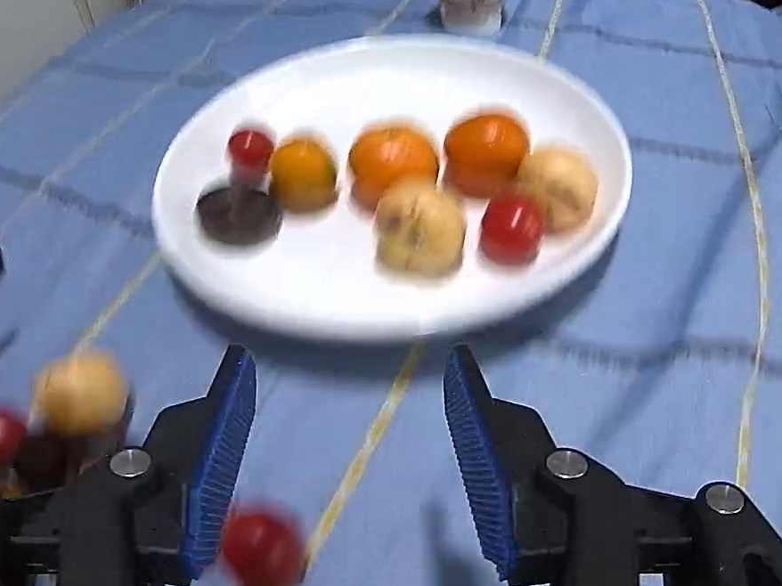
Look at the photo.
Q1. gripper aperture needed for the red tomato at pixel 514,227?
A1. 1 in

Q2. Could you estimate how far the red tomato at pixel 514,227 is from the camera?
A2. 9 in

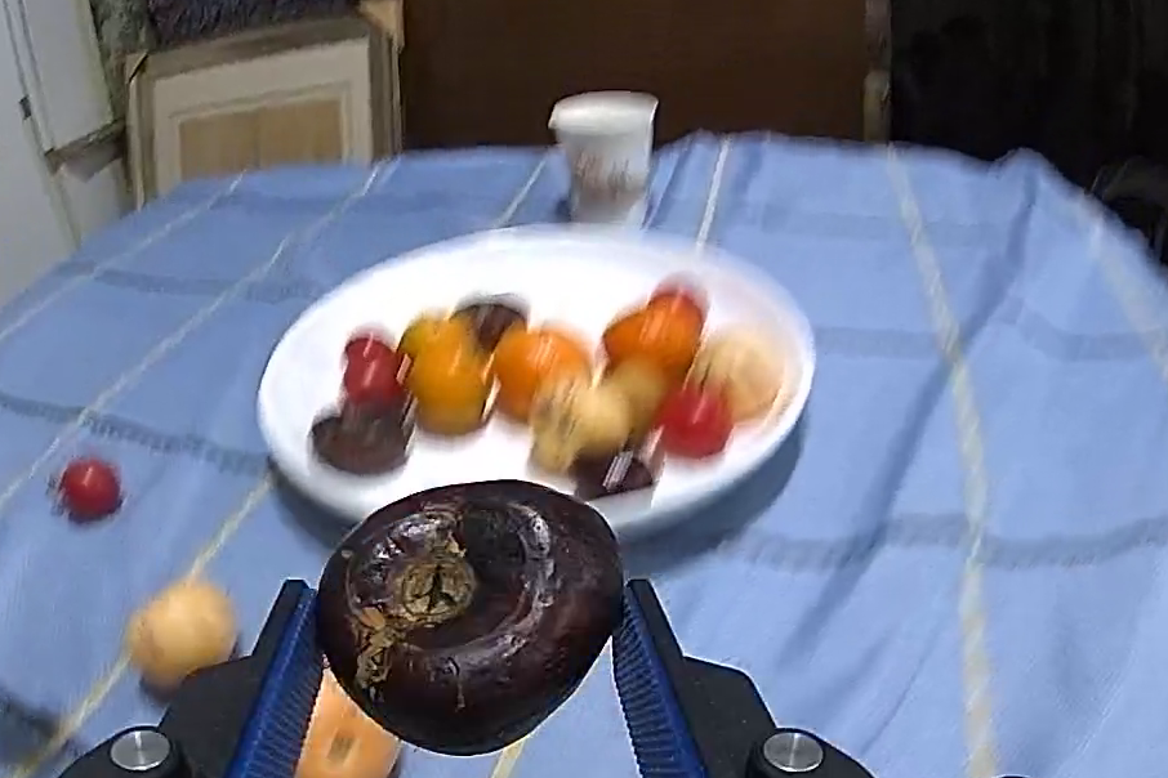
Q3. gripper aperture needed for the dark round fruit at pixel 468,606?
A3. 2 in

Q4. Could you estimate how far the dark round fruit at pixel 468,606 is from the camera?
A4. 4 in

